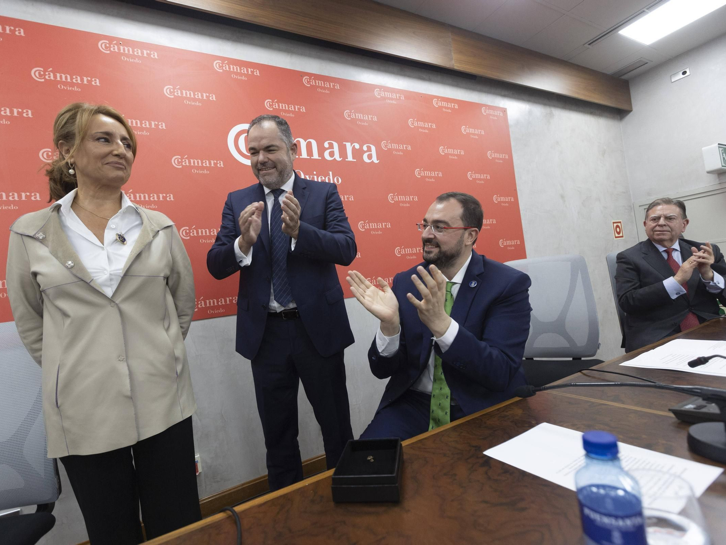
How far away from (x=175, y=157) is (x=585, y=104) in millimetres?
4664

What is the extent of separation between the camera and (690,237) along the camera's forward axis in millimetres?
4807

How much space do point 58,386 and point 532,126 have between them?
453cm

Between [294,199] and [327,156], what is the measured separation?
4.48 ft

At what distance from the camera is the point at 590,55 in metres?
4.40

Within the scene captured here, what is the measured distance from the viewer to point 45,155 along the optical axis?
78.7 inches

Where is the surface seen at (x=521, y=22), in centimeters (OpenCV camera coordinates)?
(143, -225, 368)

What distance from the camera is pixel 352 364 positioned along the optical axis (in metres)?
2.91

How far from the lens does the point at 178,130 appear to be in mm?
2359

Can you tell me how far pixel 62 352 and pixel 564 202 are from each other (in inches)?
182

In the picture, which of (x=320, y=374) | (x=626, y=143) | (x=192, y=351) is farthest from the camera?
(x=626, y=143)

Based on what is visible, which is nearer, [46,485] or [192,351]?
[46,485]

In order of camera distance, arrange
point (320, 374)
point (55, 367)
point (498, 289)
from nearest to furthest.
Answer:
1. point (55, 367)
2. point (498, 289)
3. point (320, 374)

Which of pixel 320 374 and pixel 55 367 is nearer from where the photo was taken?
pixel 55 367

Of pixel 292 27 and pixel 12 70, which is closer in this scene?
pixel 12 70

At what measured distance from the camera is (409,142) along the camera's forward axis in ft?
11.0

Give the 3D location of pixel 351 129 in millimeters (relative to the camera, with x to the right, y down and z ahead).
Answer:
(-88, -1079, 3026)

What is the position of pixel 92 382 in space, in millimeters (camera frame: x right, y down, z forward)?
(-810, 328, 1163)

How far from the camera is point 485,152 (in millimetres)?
3853

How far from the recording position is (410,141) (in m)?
3.35

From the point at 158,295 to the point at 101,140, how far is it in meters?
0.60

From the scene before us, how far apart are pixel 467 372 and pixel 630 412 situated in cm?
45

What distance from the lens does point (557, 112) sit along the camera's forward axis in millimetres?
4542
